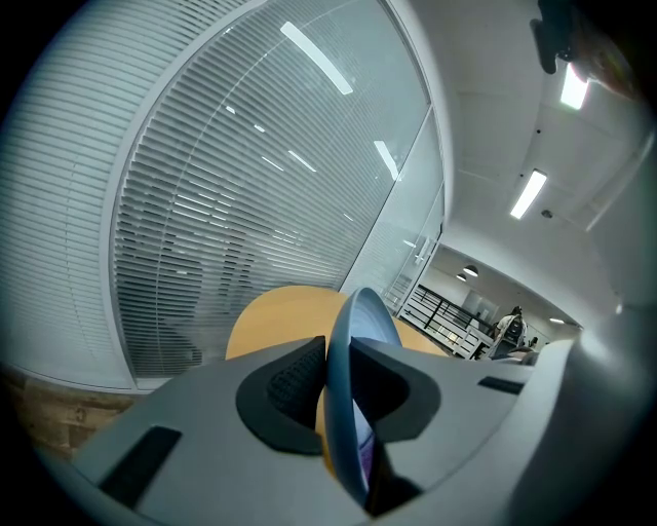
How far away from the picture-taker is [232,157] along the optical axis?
13.96 inches

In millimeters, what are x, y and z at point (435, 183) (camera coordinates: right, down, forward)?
(1254, -936, 1518)

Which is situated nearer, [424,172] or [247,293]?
[247,293]

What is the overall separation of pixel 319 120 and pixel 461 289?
22.812 feet

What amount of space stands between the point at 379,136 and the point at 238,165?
70.5 centimetres

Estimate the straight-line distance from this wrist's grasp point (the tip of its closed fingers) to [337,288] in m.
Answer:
0.919

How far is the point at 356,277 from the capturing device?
113.1cm

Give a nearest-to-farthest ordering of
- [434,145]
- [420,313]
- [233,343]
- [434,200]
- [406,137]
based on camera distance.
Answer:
1. [233,343]
2. [406,137]
3. [434,145]
4. [434,200]
5. [420,313]

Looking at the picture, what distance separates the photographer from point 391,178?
88.6cm

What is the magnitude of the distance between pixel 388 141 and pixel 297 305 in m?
0.969

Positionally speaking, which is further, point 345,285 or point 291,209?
point 345,285

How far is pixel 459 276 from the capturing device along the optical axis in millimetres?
4894

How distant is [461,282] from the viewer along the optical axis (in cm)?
496.0

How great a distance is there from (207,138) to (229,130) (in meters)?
0.063

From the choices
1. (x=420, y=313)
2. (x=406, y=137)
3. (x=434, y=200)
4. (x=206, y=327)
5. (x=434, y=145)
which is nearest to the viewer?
(x=206, y=327)

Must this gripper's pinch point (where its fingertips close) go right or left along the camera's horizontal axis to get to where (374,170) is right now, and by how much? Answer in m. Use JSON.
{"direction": "right", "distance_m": 0.231}

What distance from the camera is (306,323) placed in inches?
18.18

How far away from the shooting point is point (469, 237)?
9.441 feet

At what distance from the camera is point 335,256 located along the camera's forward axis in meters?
0.858

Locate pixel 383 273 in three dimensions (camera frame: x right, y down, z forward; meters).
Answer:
(0.529, 0.115, 1.487)

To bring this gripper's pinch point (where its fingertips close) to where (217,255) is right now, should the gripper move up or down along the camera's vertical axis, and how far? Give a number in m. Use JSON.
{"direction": "up", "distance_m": 0.076}

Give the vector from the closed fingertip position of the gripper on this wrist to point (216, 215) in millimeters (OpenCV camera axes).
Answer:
(-352, -196, 288)

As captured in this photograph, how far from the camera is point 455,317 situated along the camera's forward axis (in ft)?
9.817

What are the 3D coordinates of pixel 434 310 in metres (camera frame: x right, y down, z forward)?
(2.540, 1.181, 3.263)

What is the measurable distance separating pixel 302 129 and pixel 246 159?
221 millimetres

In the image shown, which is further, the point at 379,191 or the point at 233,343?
the point at 379,191

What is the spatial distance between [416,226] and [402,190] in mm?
695
